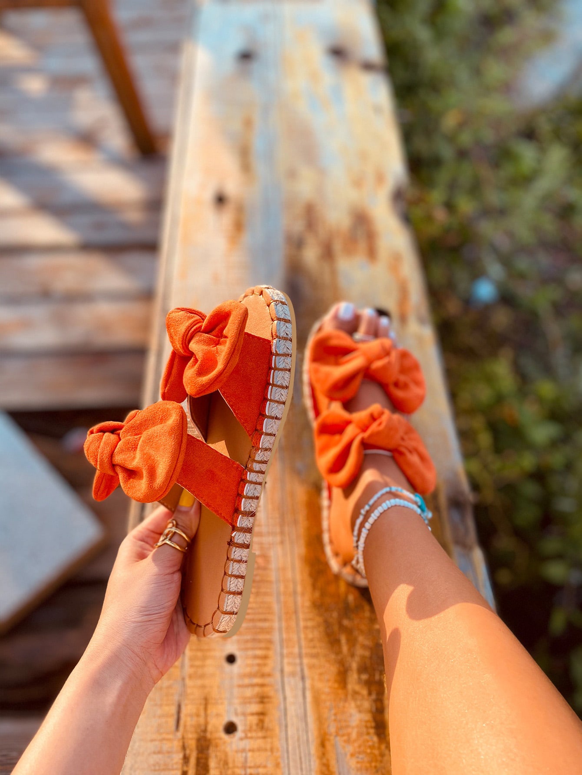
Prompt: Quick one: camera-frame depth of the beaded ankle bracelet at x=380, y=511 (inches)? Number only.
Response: 18.5

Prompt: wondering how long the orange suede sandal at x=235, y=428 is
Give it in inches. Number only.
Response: 9.9

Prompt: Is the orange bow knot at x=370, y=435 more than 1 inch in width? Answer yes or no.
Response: Yes

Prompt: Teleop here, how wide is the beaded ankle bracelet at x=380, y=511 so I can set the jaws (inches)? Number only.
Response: 2.8

